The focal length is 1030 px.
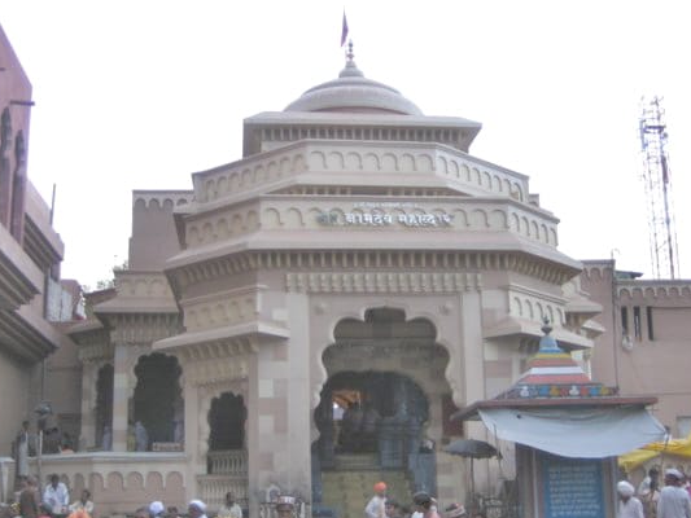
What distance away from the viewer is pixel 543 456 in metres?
14.2

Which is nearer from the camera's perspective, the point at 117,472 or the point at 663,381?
the point at 117,472

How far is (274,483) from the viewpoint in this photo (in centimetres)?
1808

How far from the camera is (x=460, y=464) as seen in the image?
1948 centimetres

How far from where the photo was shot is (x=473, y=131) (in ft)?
78.9

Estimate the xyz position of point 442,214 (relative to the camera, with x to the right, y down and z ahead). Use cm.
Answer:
(188, -86, 1992)

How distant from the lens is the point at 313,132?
23.7 metres

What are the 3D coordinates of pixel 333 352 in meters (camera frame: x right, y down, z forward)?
(-0.24, 1.96, 21.44)

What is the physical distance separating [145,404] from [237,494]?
9928mm

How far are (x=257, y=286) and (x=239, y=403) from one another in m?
6.19

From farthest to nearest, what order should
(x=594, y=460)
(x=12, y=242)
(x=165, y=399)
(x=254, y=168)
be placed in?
(x=165, y=399), (x=254, y=168), (x=12, y=242), (x=594, y=460)

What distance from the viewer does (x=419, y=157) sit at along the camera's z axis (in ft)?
71.1

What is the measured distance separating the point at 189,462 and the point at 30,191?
1139 cm

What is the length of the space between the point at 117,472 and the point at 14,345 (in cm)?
800

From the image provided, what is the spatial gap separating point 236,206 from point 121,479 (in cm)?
561

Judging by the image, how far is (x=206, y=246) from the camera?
20.5 metres

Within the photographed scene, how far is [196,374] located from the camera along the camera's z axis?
19879mm

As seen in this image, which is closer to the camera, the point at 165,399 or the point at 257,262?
the point at 257,262

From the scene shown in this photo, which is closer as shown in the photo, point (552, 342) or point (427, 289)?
point (552, 342)

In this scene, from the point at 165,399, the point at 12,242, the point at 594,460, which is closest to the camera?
the point at 594,460

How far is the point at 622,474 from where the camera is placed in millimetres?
19762

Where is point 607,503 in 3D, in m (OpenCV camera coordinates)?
(3.60, 3.36, 14.10)

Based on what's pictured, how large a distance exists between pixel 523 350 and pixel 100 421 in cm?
1314
